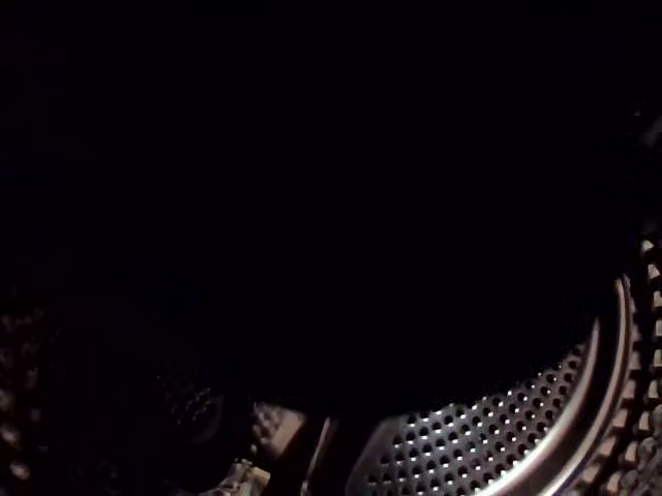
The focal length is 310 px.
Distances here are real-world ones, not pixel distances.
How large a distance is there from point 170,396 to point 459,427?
1.047 feet

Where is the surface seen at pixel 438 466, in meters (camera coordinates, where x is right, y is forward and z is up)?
(0.103, 0.326, -0.219)

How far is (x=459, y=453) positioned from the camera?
0.329 meters

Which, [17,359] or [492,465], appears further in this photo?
[492,465]

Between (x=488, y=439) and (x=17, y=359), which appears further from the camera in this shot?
(x=488, y=439)

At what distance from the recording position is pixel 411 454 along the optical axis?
1.084 feet

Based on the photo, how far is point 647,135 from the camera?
0.318ft

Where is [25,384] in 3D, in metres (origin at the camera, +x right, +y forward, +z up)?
(-0.097, 0.096, -0.040)

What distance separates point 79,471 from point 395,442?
0.310 metres

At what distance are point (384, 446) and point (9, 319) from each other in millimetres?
334

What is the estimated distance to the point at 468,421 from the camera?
0.337m

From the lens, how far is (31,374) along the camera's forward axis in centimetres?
9.7

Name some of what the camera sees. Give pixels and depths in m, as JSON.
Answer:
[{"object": "drum", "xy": [487, 439], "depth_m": 0.332}]

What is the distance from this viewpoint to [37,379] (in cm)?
9.8

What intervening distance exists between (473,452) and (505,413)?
5.3 centimetres

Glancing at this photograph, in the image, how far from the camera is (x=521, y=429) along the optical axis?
1.074 feet

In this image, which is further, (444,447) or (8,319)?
(444,447)

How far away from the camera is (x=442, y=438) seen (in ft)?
1.100
